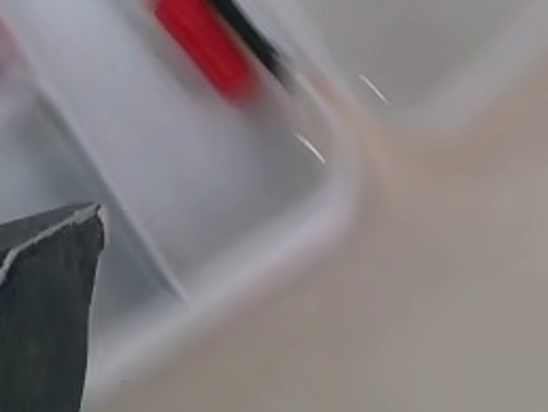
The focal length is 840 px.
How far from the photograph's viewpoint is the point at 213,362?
0.17 meters

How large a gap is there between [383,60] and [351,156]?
22mm

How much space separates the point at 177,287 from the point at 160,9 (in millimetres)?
66

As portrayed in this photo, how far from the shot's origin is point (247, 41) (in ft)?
0.63

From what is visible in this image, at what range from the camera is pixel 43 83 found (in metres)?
0.19

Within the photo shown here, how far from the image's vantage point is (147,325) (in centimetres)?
17.2

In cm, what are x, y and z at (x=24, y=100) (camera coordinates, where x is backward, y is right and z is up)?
(-19.2, -5.6, 2.4)

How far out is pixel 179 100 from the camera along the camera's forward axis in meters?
0.19

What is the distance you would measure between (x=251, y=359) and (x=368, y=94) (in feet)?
0.20

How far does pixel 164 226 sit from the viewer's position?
0.18 metres

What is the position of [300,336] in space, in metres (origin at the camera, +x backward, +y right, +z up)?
(-0.175, 0.006, -0.027)

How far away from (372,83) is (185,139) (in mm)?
43

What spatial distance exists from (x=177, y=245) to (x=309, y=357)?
0.04m

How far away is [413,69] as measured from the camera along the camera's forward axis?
17.4 cm

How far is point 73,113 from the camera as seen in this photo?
19.0 cm

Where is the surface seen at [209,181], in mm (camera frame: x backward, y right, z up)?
(-183, -14, 5)

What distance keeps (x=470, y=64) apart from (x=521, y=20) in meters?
0.01

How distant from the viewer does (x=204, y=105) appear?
19.0 centimetres
